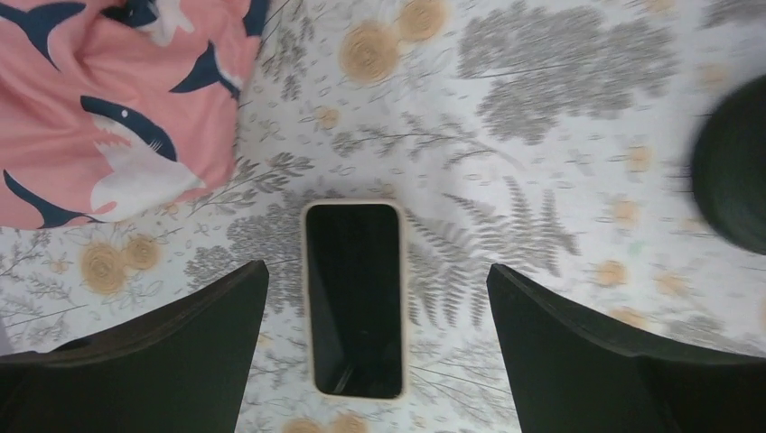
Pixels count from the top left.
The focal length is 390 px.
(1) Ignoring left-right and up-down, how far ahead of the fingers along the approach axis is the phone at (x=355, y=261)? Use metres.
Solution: around 0.073 metres
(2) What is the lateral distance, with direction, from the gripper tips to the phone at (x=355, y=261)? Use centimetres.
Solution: left by 1.9 centimetres
